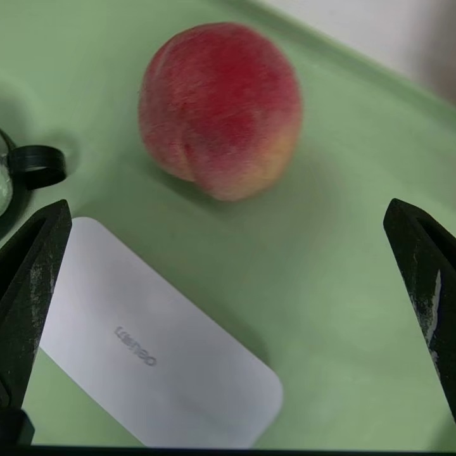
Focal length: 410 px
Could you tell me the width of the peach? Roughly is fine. 70 mm
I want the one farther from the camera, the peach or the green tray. the green tray
